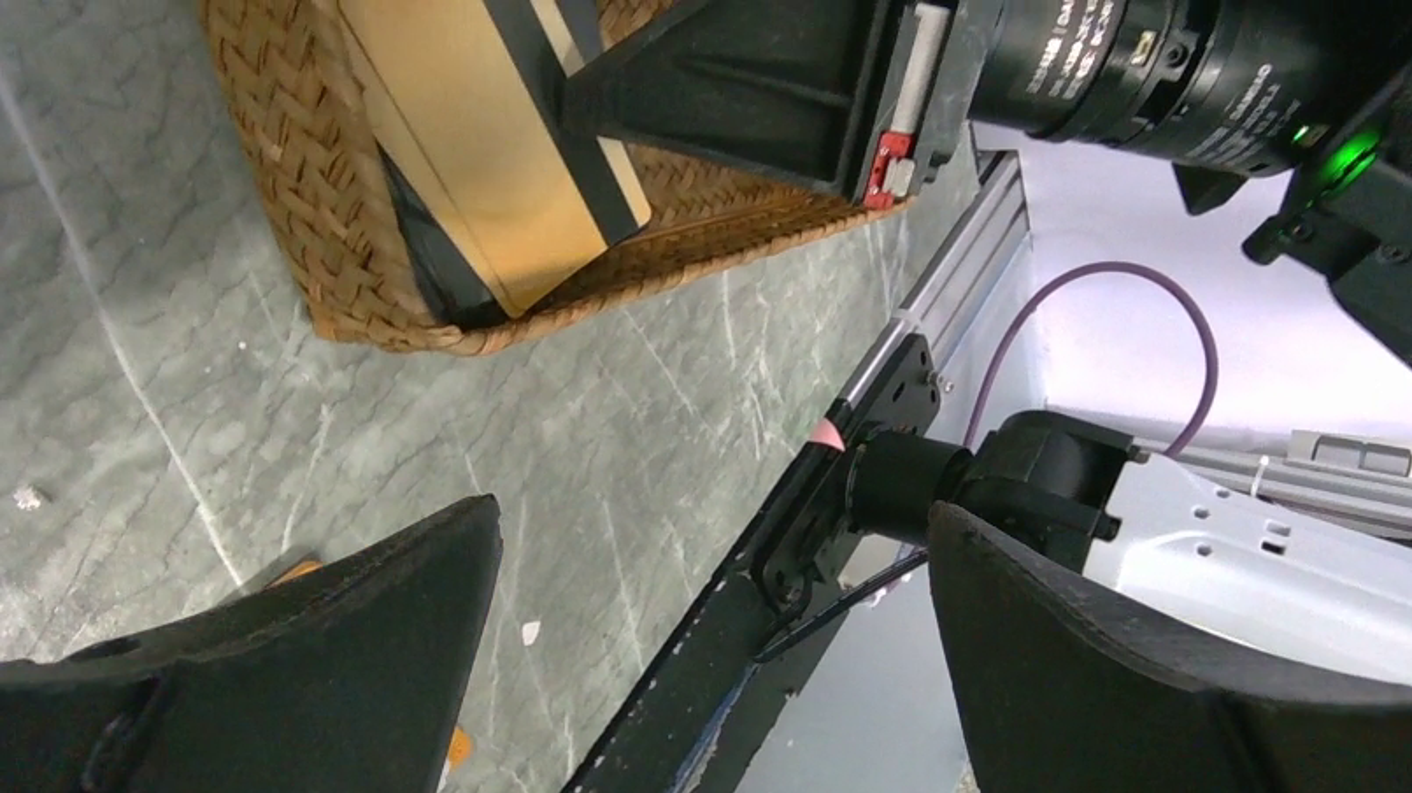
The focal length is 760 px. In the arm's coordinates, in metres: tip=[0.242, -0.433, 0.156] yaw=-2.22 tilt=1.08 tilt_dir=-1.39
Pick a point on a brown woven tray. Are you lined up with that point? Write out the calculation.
Brown woven tray: at (730, 218)
Where the gripper would land if lowered straight down: (375, 427)
Offset right in the picture: about 0.156 m
Offset up in the picture: about 0.073 m
Picture right, in the arm's axes = (cos(yaw), sin(yaw)) = (cos(-2.22), sin(-2.22)) = (-0.605, -0.797)
Picture up, in the arm's axes = (-sin(yaw), cos(yaw)) = (0.797, -0.605)
Move = offset right * picture right + offset up * picture up = 0.156 * (-0.605, -0.797) + 0.073 * (0.797, -0.605) = (-0.036, -0.168) m
Target = tip + move = (0.242, -0.433) + (-0.036, -0.168) = (0.206, -0.601) m
Length of the move = sqrt((-0.036)^2 + (-0.168)^2) = 0.172 m
Lined up (within 0.02 m)? 0.172 >= 0.02, so no
